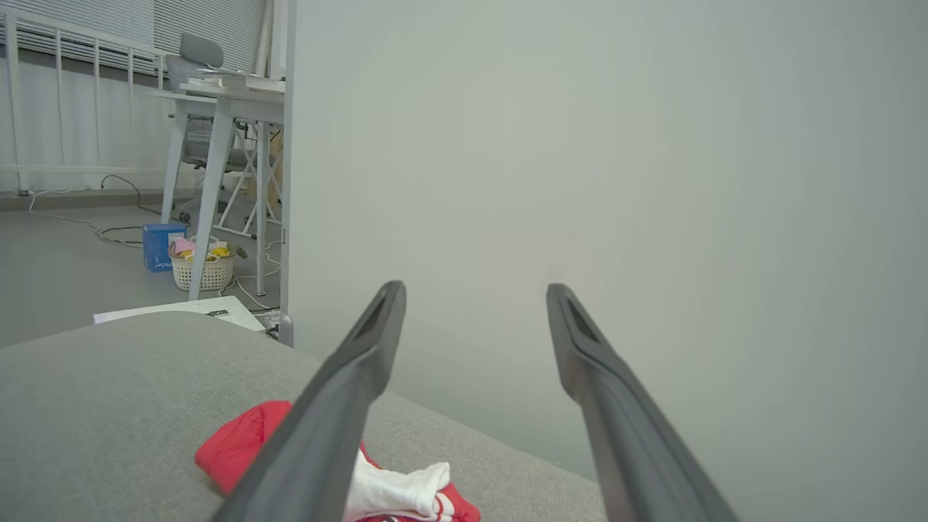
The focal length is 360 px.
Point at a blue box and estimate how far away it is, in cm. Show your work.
Position in the image: (159, 233)
Opposite edges: (164, 224), (164, 270)
Size in the image = 270 - 224 = 46 px
Actual size ~ 20.8 cm
Distance = focal length * actual size / size in the image = 360 * 20.8 / 46 = 162.8 cm
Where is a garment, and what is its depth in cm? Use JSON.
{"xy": [391, 497], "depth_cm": 22.6}
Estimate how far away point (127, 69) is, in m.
2.324
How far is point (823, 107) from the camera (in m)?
0.376
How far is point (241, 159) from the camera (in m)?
2.432
